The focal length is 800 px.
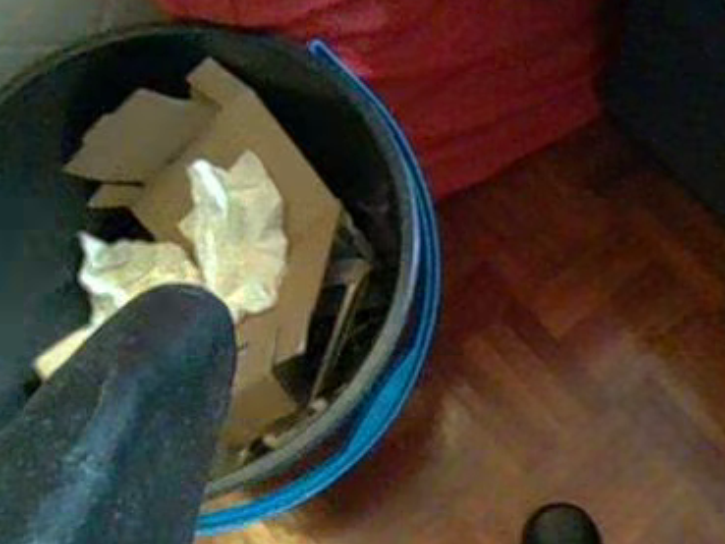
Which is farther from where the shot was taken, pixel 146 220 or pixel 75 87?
pixel 146 220

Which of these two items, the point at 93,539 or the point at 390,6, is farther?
the point at 390,6

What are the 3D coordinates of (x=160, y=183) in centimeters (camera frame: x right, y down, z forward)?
(-14.2, -6.2, 57.4)

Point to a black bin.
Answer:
[415,313]

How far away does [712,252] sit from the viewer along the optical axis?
721 millimetres

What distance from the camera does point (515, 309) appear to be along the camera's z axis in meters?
0.723

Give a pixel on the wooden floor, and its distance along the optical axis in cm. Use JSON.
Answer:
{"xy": [588, 332], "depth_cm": 70.6}

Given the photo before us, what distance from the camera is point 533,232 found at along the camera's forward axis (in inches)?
29.46

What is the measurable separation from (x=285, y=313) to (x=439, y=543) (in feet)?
0.926

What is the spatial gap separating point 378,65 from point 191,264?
0.625 feet

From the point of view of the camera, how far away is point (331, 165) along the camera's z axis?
532mm

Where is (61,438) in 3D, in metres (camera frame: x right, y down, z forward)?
(-0.025, 0.014, 0.068)

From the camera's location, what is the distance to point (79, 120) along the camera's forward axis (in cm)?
53.4

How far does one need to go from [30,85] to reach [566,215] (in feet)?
1.553

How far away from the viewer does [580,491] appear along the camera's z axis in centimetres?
65.7

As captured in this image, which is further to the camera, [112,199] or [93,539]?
[112,199]

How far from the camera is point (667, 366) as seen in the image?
2.248ft

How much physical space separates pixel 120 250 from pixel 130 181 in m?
0.051

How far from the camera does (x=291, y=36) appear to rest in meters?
0.502
